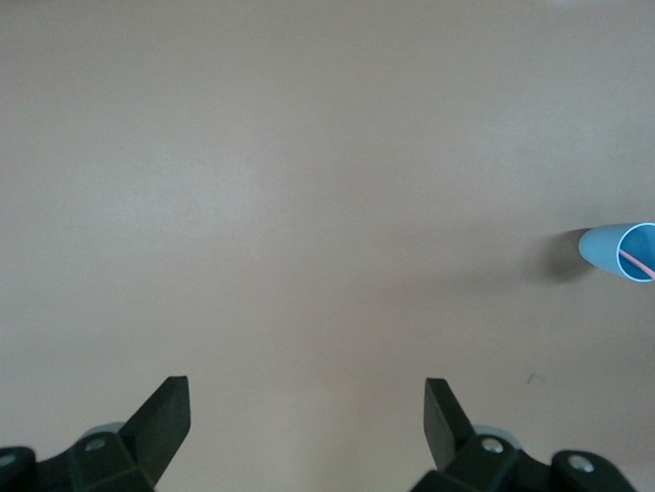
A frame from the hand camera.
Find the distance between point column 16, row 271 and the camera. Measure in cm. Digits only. 63
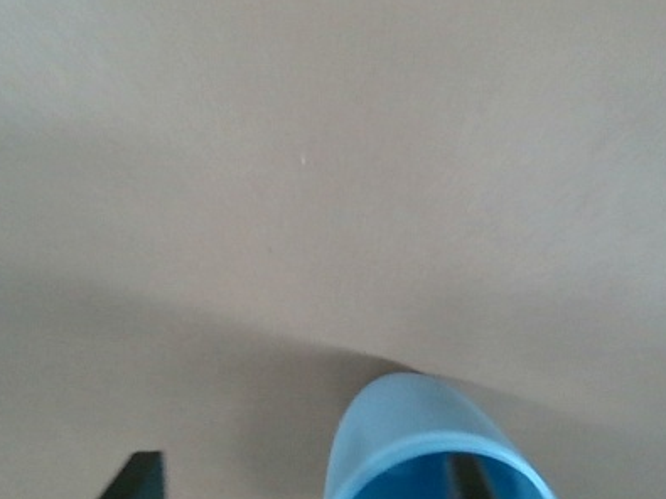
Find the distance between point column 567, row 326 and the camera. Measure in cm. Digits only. 29
